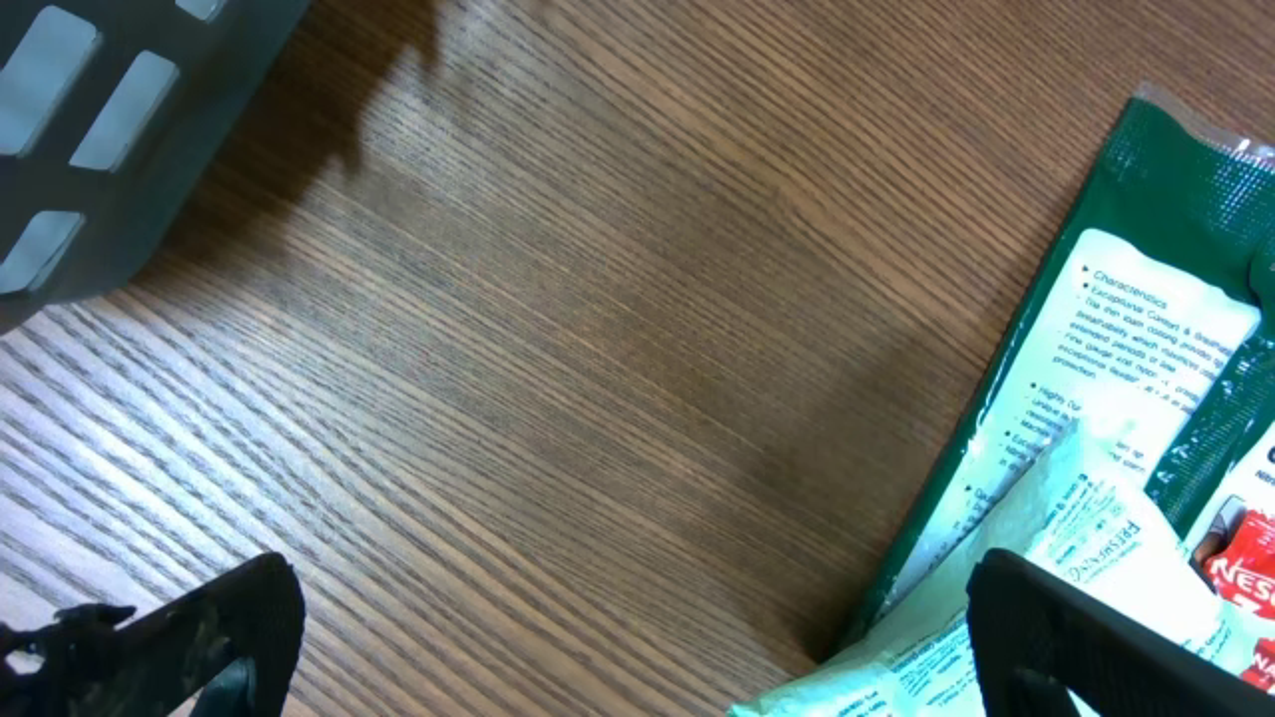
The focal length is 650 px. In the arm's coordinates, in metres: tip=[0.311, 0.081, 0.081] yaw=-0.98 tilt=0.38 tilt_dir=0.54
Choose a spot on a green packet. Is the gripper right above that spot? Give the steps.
Green packet: pixel (1140, 337)
Where the gripper would land: (628, 452)
Offset right in the image ≈ 0.139 m
Offset up in the image ≈ 0.035 m
Image right, in the arm's axes = (cos(yaw), sin(yaw)) = (cos(-0.98), sin(-0.98)) = (0.557, -0.830)
Image up, in the arm's axes = (-sin(yaw), cos(yaw)) = (0.830, 0.557)
Move = offset right × image right + offset up × image up = 0.139 × (0.557, -0.830) + 0.035 × (0.830, 0.557) = (0.106, -0.096) m
New position = tip + move = (0.311, 0.081) + (0.106, -0.096) = (0.417, -0.015) m
Length of the move = √(0.106² + (-0.096)²) = 0.143 m
Lined up (within 0.02 m)? 0.143 ≥ 0.02, so no
